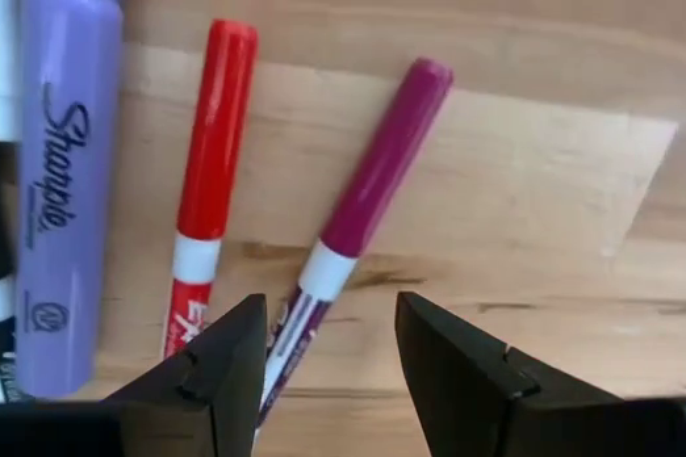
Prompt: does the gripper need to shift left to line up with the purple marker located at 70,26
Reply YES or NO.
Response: YES

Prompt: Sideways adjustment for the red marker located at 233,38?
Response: left 2.3 centimeters

